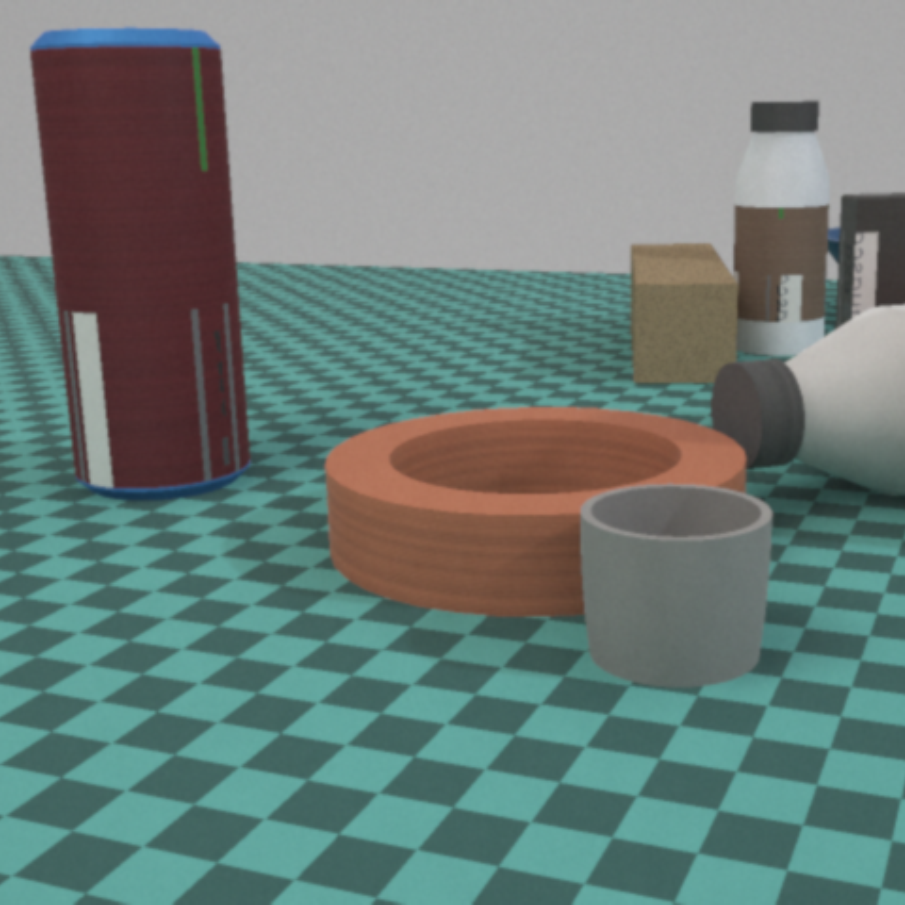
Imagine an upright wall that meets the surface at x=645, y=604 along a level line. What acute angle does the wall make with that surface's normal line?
approximately 87°
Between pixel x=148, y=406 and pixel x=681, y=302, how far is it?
approximately 0.234m
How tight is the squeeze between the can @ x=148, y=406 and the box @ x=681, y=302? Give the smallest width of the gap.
approximately 0.180m
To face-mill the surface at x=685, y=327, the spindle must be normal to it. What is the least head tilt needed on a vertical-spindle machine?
approximately 90°
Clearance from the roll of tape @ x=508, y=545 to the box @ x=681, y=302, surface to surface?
approximately 0.150m
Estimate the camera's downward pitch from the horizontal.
approximately 15°
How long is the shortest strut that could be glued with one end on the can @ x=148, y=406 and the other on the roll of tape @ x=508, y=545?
approximately 0.052m
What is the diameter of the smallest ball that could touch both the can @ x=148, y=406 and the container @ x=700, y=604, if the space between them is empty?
approximately 0.155m
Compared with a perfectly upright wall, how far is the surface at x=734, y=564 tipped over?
approximately 1°
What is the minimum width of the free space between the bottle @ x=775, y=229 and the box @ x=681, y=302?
approximately 0.006m
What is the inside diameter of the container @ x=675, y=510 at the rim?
approximately 0.035m
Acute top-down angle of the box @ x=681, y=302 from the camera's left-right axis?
approximately 83°
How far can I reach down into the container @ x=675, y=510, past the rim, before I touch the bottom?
approximately 0.027m
